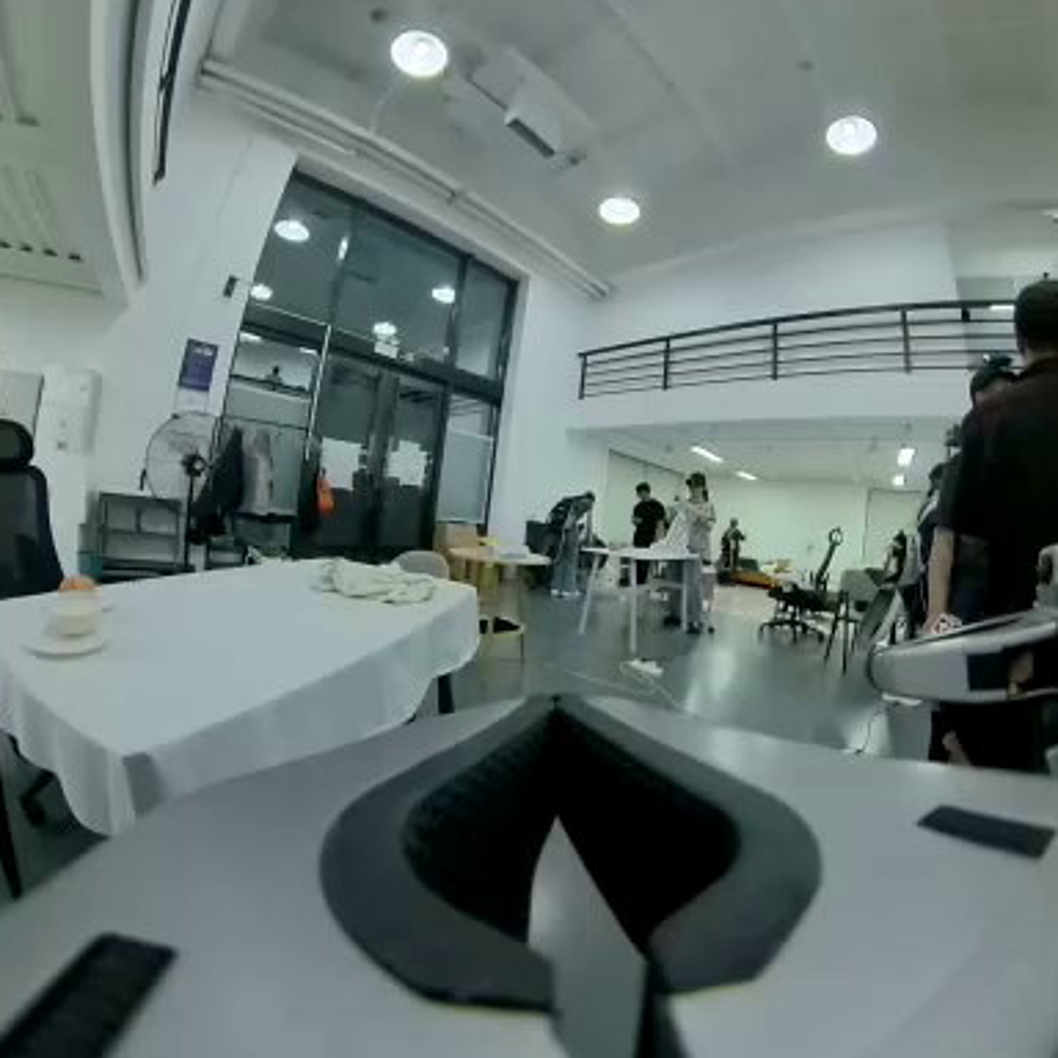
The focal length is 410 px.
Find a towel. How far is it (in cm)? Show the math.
Position in the image: (362, 582)
Edge pixels: (318, 575), (433, 589)
Span in pixels = sqrt((433 - 318)^2 + (589 - 575)^2) = 116 px
Physical span ≈ 31.0 cm
Distance = focal length * physical span / span in pixels = 410 * 31.0 / 116 = 109.6 cm
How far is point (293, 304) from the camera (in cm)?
372.9
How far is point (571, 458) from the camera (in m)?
6.365
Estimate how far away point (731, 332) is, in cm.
474.3
